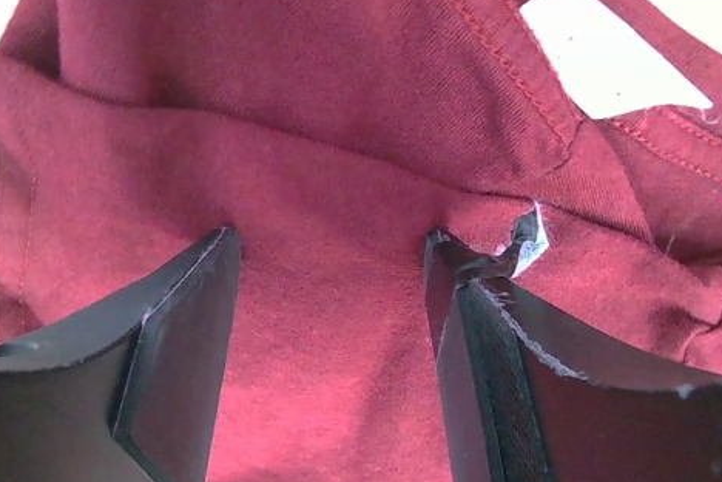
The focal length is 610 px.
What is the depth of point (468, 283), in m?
0.113
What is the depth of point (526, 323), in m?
0.093
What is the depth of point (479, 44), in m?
0.131
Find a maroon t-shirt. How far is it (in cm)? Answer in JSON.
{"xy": [267, 37], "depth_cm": 13.5}
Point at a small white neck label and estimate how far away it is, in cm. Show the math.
Position in the image: (607, 68)
Edges: (575, 101), (636, 34)
Span in pixels = sqrt((636 - 575)**2 + (101 - 34)**2) = 91 px
Real span ~ 1.9 cm
Distance = focal length * real span / span in pixels = 610 * 1.9 / 91 = 12.7 cm
